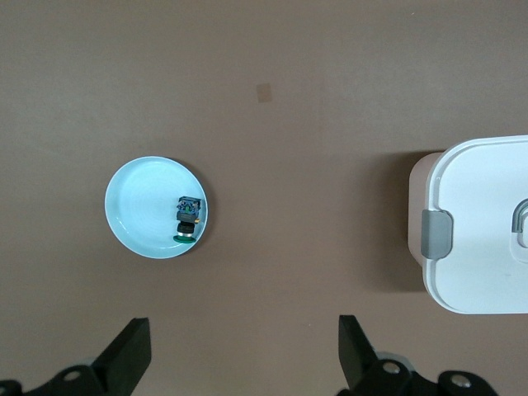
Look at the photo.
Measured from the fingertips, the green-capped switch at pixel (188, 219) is 0.407 m away.
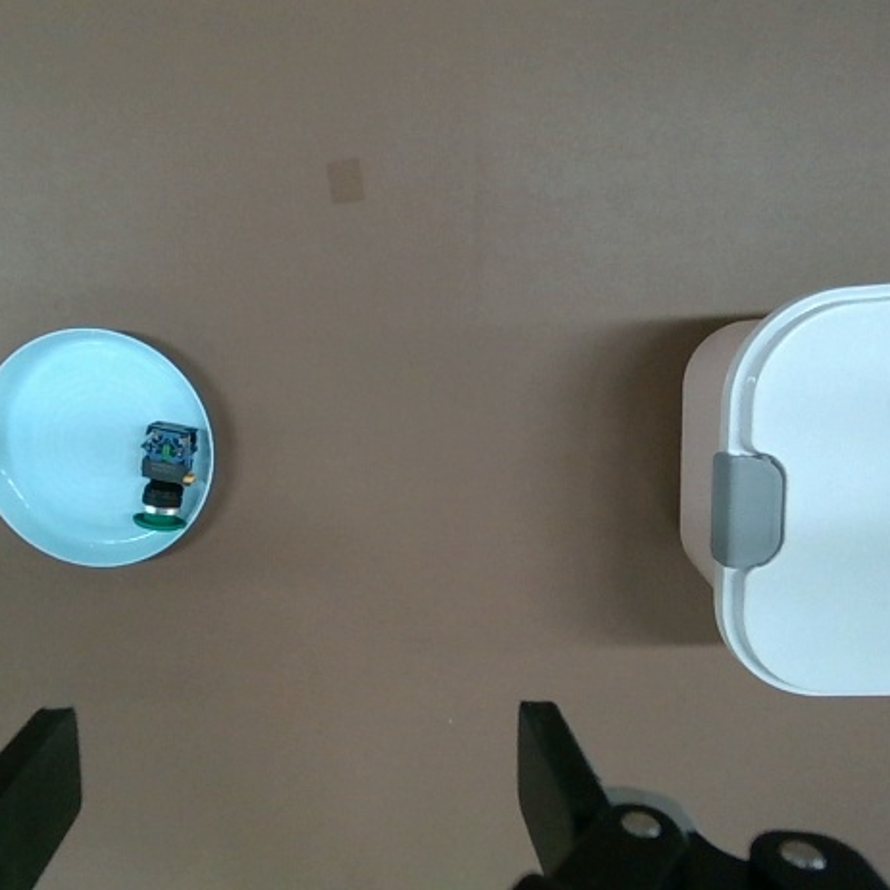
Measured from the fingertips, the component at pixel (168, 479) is 0.408 m away.
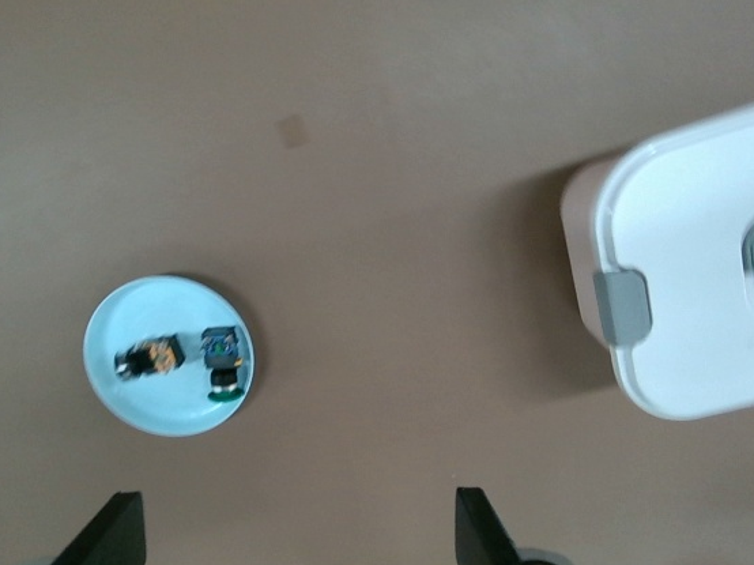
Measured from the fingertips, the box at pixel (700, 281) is 0.390 m away.
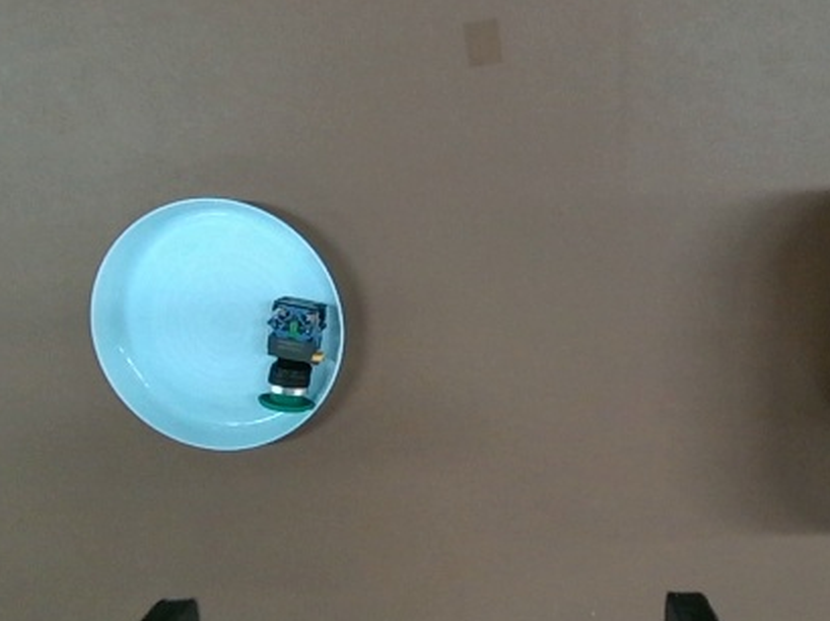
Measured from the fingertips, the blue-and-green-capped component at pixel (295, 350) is 0.407 m away.
